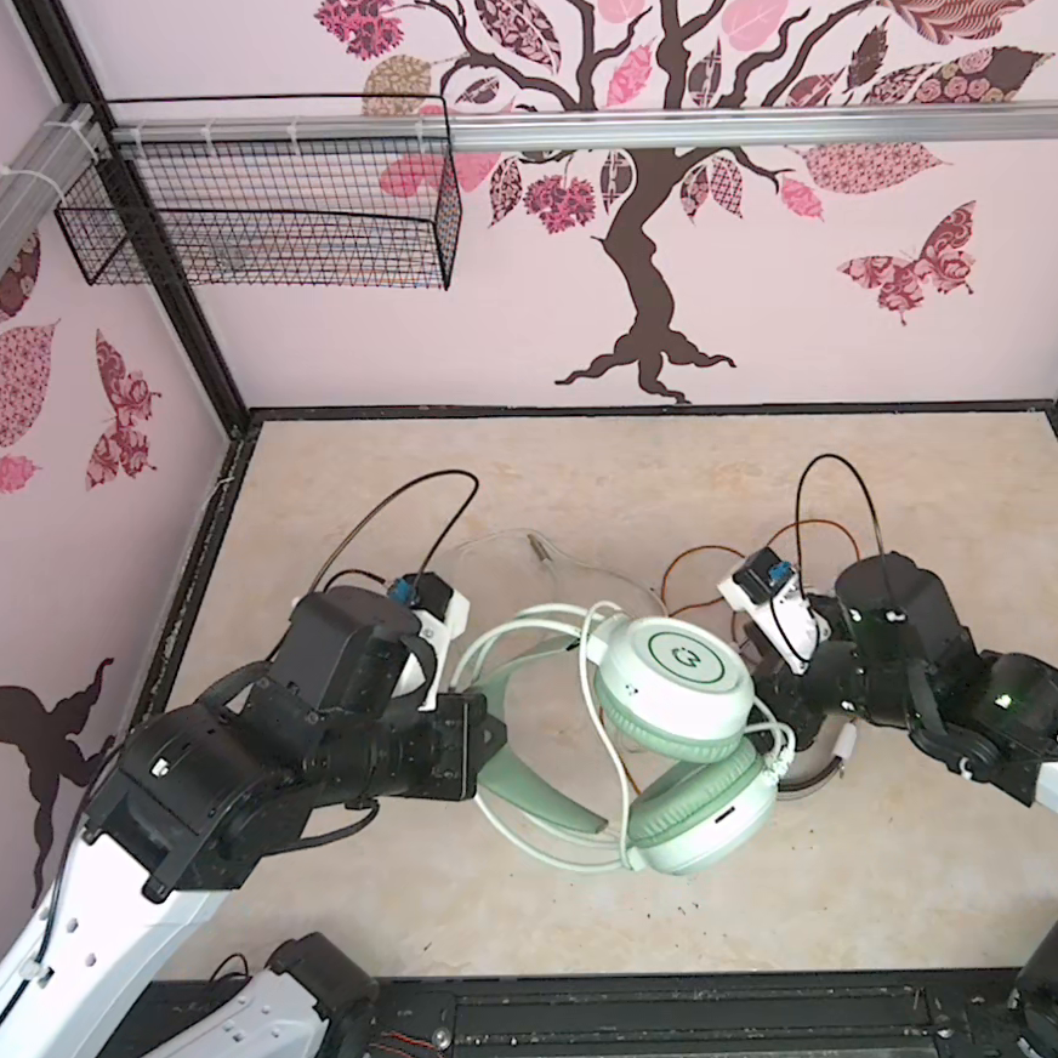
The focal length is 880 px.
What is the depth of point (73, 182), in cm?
85.3
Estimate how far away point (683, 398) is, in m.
1.265
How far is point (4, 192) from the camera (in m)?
0.785
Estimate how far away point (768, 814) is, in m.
0.549
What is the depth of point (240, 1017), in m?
0.598
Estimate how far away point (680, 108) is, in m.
0.947
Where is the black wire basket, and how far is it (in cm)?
(358, 215), 80.7 cm
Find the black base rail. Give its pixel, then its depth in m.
(751, 1037), 0.768 m
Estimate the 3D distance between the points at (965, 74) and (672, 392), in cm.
53.2
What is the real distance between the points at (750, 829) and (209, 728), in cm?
31.4
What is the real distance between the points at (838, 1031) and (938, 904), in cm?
14.8
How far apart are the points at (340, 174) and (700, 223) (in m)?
0.415
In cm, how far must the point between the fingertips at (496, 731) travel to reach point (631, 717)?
18.1
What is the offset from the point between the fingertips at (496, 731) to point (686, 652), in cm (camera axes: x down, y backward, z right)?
-7.9, 10.7, 13.5
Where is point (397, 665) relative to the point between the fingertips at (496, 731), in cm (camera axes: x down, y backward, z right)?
-8.4, 17.4, -3.2
